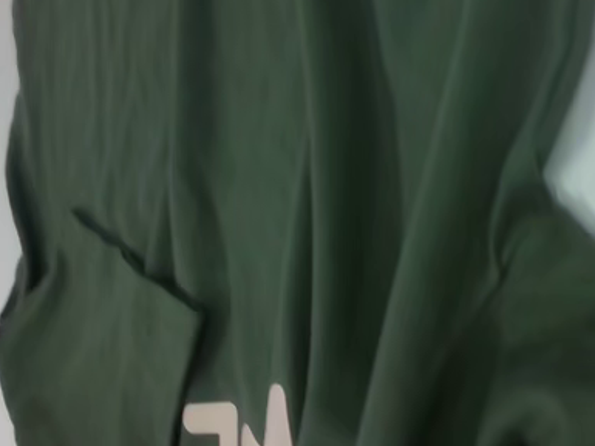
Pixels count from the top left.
Find the difference in distance from the camera, pixel 51,206 versus pixel 512,59. [meters] Digits only.
=> 0.308
Depth of pixel 249,133 from the viewer in meters? Digits only.
=> 0.385
Say the depth of pixel 34,45. [meters] Digits only.
=> 0.619
